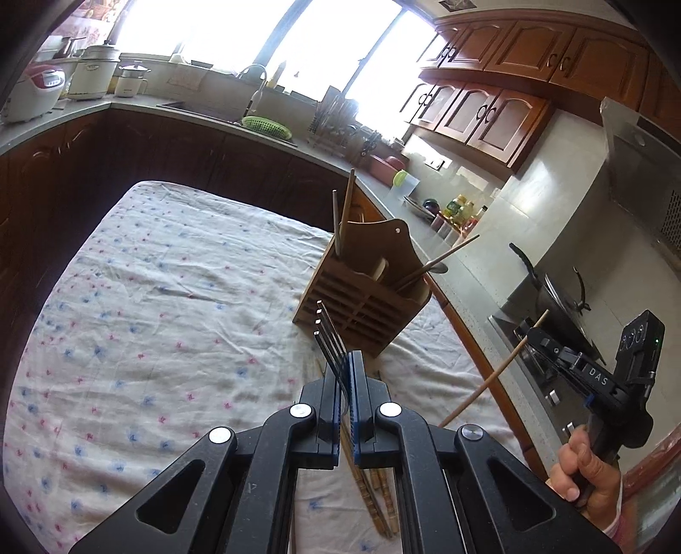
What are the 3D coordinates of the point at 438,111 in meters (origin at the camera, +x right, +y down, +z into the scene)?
(0.629, -1.165, 1.355)

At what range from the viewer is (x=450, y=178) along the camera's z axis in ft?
5.184

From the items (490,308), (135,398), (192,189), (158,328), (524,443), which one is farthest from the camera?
(490,308)

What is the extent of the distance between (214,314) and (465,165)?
170.7 cm

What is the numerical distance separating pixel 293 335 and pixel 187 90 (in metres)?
1.870

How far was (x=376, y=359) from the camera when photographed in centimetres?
42.2

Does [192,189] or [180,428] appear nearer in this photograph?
[180,428]

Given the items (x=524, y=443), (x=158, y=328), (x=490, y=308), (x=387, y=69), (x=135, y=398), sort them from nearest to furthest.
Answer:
1. (x=135, y=398)
2. (x=158, y=328)
3. (x=524, y=443)
4. (x=490, y=308)
5. (x=387, y=69)

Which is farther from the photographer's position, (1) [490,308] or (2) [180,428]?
(1) [490,308]

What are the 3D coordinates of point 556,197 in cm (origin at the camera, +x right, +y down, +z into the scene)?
(77.9, -34.1, 68.3)

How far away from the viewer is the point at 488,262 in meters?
0.954

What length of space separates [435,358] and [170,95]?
6.801 ft

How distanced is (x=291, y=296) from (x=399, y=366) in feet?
0.717

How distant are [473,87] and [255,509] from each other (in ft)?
6.015

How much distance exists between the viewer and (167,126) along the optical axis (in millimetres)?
923

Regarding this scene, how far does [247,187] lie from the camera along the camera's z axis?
4.226ft

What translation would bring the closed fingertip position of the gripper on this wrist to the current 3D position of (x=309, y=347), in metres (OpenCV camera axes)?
(-0.047, 0.046, 0.247)

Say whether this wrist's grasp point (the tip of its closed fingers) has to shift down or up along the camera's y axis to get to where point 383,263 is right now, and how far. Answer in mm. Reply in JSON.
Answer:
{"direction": "up", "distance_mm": 72}

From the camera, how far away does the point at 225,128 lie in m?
1.045

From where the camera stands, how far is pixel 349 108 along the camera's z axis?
151.3cm

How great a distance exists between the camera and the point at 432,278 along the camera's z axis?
0.754m

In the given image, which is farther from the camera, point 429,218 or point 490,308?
point 429,218

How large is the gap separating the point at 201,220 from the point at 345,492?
520mm

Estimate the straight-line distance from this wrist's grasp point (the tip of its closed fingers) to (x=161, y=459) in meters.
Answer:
0.207

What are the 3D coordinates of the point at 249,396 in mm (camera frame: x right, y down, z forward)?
(-105, 119, 271)

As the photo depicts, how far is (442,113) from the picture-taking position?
1323 mm

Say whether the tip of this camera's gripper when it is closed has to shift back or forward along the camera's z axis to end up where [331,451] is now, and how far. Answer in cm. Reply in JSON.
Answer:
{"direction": "back", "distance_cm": 6.2}
